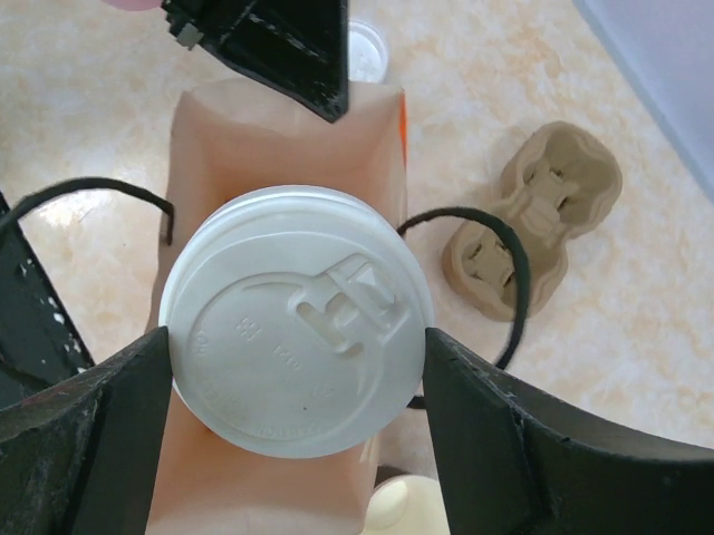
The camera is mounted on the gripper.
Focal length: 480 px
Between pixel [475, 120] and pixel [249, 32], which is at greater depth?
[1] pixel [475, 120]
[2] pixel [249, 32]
[1]
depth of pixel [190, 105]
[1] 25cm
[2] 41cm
[1]
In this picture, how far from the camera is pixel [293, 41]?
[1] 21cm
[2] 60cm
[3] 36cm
[1]
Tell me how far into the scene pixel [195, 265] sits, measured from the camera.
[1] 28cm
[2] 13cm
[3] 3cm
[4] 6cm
[2]
